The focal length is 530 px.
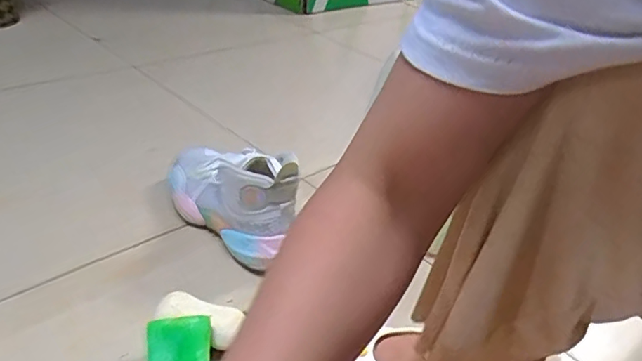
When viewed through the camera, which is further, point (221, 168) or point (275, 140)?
point (275, 140)

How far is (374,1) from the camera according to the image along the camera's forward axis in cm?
202.5

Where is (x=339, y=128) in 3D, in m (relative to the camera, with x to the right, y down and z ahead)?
(0.076, -0.213, 2.146)

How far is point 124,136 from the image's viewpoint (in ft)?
4.450

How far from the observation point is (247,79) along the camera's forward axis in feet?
5.178

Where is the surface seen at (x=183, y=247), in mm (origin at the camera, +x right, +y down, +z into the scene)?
(-194, 95, 746)

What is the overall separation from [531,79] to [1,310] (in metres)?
0.642

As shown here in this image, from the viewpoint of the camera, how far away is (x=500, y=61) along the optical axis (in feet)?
0.778

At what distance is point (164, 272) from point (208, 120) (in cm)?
88.0

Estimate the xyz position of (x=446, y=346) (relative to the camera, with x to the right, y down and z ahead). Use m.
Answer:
(0.088, 0.116, 0.369)

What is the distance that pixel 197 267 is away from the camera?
70.2 cm

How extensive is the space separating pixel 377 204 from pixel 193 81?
1.204 meters

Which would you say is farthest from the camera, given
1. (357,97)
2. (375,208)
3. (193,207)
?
(357,97)

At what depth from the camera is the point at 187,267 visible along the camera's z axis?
70.5 cm

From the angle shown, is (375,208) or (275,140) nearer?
(375,208)

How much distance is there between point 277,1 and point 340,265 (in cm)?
172.0

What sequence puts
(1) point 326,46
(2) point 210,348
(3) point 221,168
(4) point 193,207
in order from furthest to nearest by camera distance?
(1) point 326,46, (4) point 193,207, (3) point 221,168, (2) point 210,348

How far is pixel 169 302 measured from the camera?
1.836 feet

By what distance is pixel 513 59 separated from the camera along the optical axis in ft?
0.771

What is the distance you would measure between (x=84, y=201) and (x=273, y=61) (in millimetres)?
911

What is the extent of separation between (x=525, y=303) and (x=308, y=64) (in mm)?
1540

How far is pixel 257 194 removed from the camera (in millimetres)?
671

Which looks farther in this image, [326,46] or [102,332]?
[326,46]
